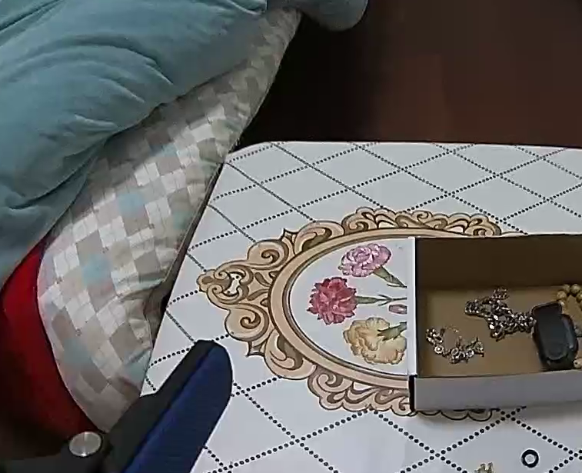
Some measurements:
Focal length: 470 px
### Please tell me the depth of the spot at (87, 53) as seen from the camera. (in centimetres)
48.8

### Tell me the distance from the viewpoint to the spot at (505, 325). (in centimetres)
36.7

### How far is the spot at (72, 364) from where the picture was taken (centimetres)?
44.4

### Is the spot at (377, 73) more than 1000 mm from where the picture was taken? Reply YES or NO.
YES

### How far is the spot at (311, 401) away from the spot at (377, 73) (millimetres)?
1311

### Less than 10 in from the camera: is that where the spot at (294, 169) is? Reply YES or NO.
NO

